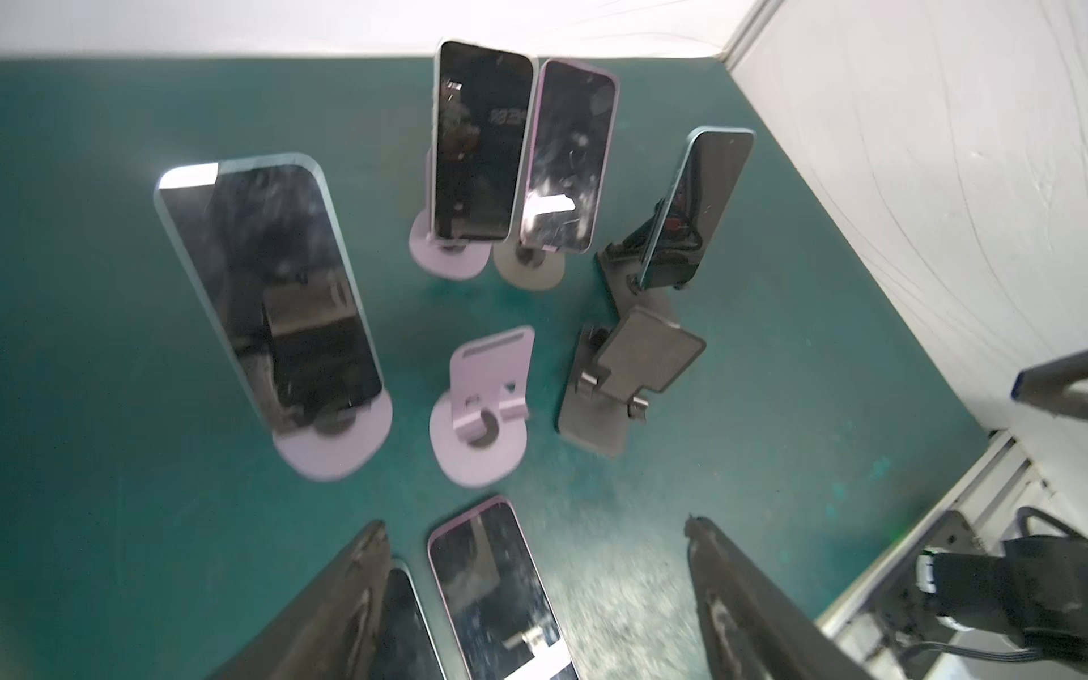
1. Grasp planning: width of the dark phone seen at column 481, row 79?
2.8 inches
